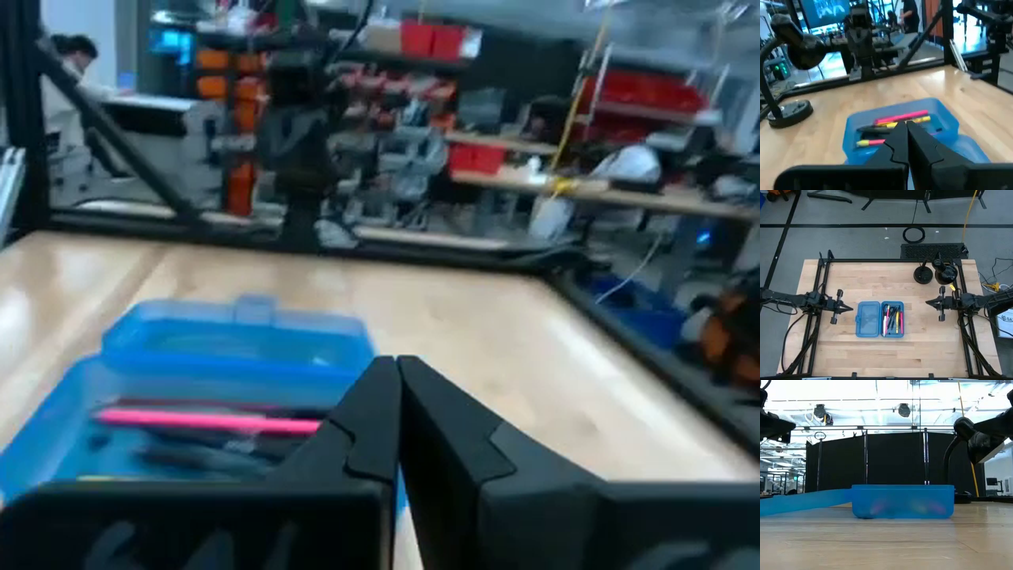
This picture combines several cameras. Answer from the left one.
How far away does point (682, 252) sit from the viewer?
296.5 centimetres

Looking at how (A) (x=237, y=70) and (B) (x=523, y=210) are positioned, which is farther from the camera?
(B) (x=523, y=210)

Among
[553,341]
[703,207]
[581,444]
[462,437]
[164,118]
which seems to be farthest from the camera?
[164,118]

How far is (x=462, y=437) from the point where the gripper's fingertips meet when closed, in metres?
0.042

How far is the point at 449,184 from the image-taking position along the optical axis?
236.1 cm

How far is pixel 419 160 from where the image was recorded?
2160 millimetres

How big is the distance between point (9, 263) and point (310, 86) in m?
0.392

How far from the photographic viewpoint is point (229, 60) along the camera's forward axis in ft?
7.590

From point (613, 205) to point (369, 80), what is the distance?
1.249 meters

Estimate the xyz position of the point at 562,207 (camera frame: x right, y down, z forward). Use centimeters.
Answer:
(118.0, -49.9, 342.4)

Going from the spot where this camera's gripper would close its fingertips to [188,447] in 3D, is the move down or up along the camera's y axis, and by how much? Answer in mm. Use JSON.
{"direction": "down", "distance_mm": 86}

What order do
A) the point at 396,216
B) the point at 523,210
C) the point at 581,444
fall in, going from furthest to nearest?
the point at 523,210, the point at 396,216, the point at 581,444

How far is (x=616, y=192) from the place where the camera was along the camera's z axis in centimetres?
244.0

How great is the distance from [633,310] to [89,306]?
2656mm

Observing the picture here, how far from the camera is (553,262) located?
2.579ft

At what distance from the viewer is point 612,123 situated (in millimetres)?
3735

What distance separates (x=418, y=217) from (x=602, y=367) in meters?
1.798

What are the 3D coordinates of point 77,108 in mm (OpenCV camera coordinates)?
(-366, -214, 595)

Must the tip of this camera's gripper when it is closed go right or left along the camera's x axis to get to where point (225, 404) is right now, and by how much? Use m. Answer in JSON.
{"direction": "left", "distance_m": 0.114}

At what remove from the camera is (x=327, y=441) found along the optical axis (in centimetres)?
6.7

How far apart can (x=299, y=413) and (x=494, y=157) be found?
2.141 m

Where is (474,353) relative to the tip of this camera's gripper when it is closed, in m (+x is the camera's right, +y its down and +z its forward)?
(0.091, 0.050, 0.413)

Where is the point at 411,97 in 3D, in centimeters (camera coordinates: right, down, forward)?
(12.1, -75.8, 209.0)

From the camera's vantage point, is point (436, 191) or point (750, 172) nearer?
point (436, 191)

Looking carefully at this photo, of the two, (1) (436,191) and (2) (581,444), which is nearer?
(2) (581,444)

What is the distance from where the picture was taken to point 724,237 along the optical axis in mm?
3605

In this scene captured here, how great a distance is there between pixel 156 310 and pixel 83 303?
9.4 centimetres
